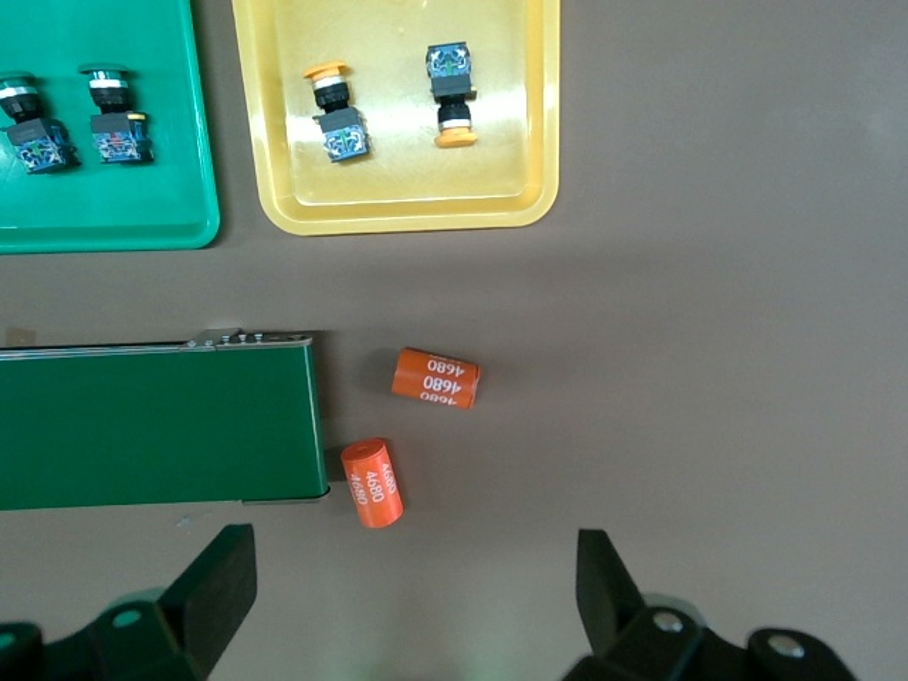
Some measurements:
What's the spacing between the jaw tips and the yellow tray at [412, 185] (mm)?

402 mm

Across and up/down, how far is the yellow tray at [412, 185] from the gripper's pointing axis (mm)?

left by 28 mm and up by 165 mm

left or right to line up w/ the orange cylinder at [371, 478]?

left

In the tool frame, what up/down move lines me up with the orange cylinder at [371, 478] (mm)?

down by 117 mm

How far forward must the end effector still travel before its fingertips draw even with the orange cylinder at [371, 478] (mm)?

364 mm

